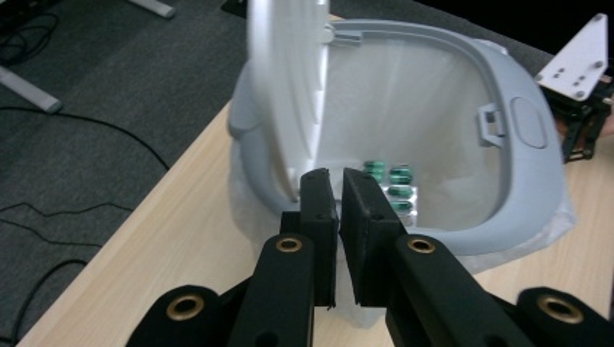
Q1. Say which is nearer to the lens: the spot at pixel column 555, row 232 or the spot at pixel column 35, row 260.
(A) the spot at pixel column 555, row 232
(B) the spot at pixel column 35, row 260
A1. (A) the spot at pixel column 555, row 232

Q2. At what distance from the camera does the spot at pixel column 246, row 107 appear?
(A) 45.9 cm
(B) 21.0 cm
A2. (B) 21.0 cm

Q3. Which is at less depth: the spot at pixel column 73, row 122 or the spot at pixel column 132, row 252?
(A) the spot at pixel column 73, row 122
(B) the spot at pixel column 132, row 252
A3. (B) the spot at pixel column 132, row 252

Q4. Need depth of the spot at pixel column 48, row 58 from the camera.
(A) 153.9 cm
(B) 337.5 cm
A4. (A) 153.9 cm

Q5. Tell me the distance from the viewpoint to the spot at pixel column 25, row 166.
(A) 63.1 cm
(B) 125.4 cm
(C) 88.9 cm
A5. (B) 125.4 cm

Q6. For the log: distance between the spot at pixel column 132, row 252 and the spot at pixel column 25, row 166?
(A) 21.0 cm
(B) 68.3 cm
(C) 37.9 cm
(D) 123.1 cm
A6. (D) 123.1 cm

